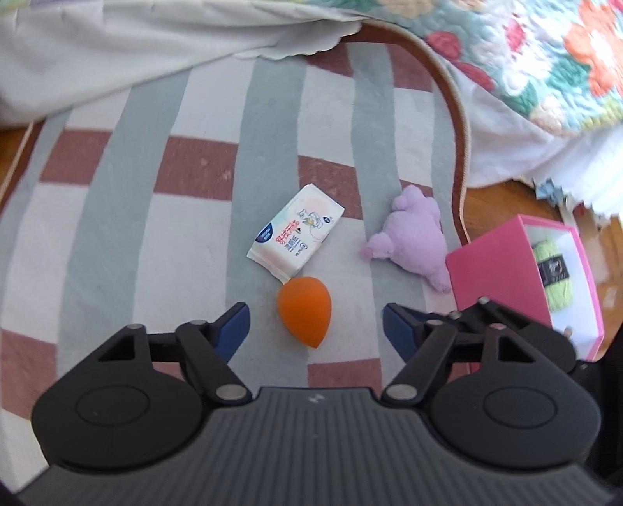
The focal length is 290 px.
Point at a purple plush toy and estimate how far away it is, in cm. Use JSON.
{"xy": [415, 238], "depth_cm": 26.4}
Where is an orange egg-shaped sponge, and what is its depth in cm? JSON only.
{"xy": [306, 315], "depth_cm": 19.9}
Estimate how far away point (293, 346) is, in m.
0.215
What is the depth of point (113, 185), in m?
0.206
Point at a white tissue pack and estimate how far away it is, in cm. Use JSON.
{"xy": [295, 238], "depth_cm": 23.0}
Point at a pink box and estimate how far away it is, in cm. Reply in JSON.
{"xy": [506, 273], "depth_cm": 23.8}
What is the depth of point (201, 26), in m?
0.227
